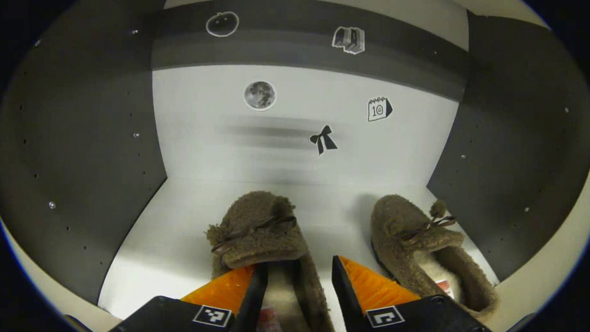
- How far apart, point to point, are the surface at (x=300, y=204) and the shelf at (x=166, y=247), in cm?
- 21.3 centimetres
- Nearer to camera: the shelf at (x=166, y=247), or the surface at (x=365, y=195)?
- the shelf at (x=166, y=247)
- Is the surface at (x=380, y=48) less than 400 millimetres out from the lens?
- yes
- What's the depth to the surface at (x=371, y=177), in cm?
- 37.9 centimetres
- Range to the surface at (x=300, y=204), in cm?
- 32.0 centimetres
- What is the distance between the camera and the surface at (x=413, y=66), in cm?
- 25.0 centimetres
